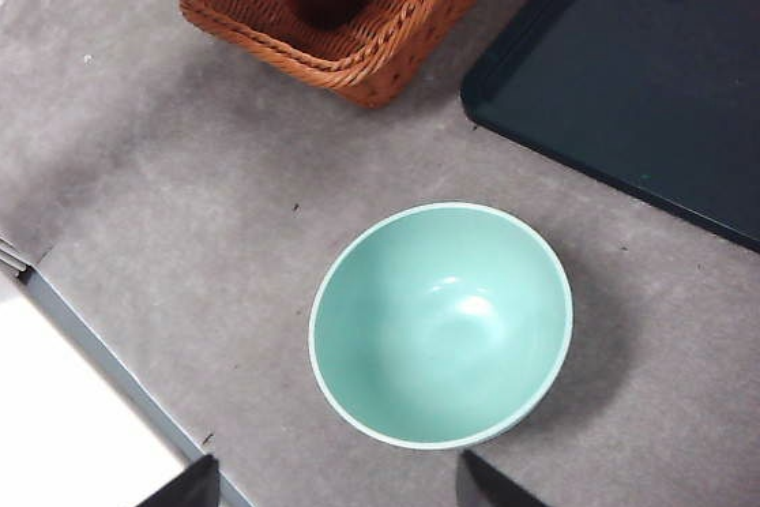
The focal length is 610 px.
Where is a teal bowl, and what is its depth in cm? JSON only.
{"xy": [441, 323], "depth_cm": 32.6}
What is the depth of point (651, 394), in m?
0.28
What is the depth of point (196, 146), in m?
0.46
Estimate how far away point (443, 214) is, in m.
0.30
